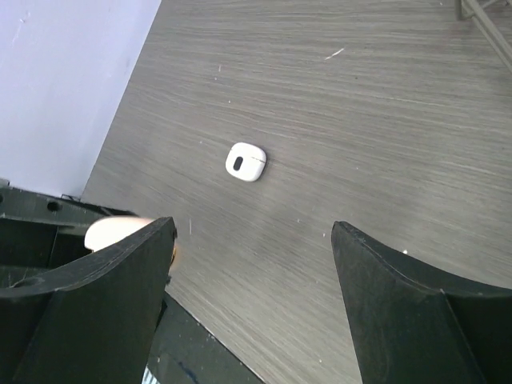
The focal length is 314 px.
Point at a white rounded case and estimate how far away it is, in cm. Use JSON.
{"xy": [246, 162], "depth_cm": 38.1}
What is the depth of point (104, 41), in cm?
62.3
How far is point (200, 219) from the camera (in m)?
0.435
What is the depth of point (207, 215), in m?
0.429
